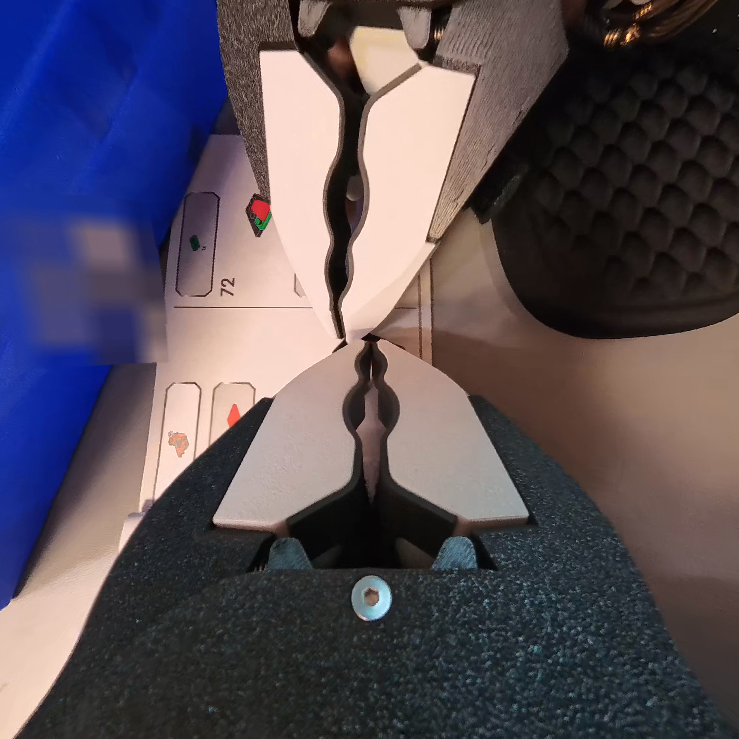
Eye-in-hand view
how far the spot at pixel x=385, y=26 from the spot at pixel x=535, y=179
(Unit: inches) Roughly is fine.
~4 inches

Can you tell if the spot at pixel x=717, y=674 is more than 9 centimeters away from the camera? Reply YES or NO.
YES

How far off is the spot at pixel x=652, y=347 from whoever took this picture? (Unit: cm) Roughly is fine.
~16 centimeters

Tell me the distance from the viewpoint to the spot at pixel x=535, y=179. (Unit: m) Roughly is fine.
~0.15 meters

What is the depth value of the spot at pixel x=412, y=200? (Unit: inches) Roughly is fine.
~4 inches

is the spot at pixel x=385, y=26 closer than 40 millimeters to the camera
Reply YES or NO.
NO

